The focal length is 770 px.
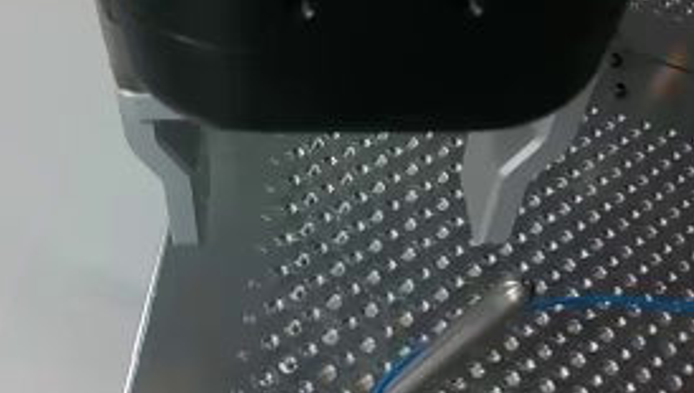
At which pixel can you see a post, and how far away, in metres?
(441,348), 0.295 metres

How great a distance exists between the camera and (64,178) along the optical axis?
396 millimetres

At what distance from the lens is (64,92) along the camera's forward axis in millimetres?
423

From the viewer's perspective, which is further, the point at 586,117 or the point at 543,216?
the point at 586,117

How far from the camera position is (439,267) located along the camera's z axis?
0.446 m

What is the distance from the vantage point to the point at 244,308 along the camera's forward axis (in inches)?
15.33

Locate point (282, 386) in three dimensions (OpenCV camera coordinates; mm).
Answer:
(-32, 93, 375)

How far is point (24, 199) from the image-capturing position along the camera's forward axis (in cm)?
38.2

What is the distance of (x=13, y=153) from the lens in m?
0.394

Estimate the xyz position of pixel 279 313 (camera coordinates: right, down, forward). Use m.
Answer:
(-0.035, 0.060, 0.395)

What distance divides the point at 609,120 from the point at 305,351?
28.9cm

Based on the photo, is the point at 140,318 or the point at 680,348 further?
the point at 680,348

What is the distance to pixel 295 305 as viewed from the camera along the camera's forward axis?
15.69 inches

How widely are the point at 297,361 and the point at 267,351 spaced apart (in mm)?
16

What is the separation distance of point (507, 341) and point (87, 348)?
0.739 ft

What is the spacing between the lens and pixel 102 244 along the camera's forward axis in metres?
0.384

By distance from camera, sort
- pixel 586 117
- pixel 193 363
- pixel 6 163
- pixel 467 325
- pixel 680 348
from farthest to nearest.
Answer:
pixel 586 117 → pixel 680 348 → pixel 6 163 → pixel 193 363 → pixel 467 325

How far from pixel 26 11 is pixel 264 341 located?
24.3cm
